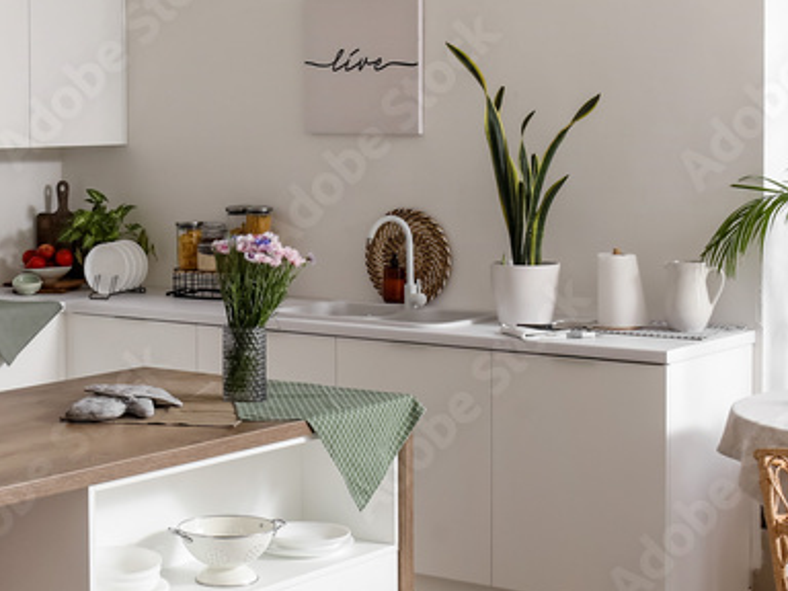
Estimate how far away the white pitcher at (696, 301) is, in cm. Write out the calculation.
Edges: (696, 260), (696, 333)
Real span ≈ 21.9 cm
Apparent span = 333 - 260 = 73 px
Focal length ≈ 1850 px
Distance from the camera = focal length * real span / apparent span = 1850 * 21.9 / 73 = 555.0 cm
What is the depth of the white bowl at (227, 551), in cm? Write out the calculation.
Edges: (172, 529), (279, 528)
Real span ≈ 23.5 cm
Apparent span = sqrt((279 - 172)^2 + (529 - 528)^2) = 107 px
Distance from the camera = focal length * real span / apparent span = 1850 * 23.5 / 107 = 406.3 cm
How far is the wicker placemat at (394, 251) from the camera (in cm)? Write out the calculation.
Edges: (402, 207), (402, 301)
Real span ≈ 32.0 cm
Apparent span = 301 - 207 = 94 px
Distance from the camera = focal length * real span / apparent span = 1850 * 32.0 / 94 = 629.8 cm
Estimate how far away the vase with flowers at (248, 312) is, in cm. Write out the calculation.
Edges: (252, 233), (261, 400)
Real span ≈ 38.3 cm
Apparent span = sqrt((261 - 252)^2 + (400 - 233)^2) = 167 px
Distance from the camera = focal length * real span / apparent span = 1850 * 38.3 / 167 = 424.3 cm
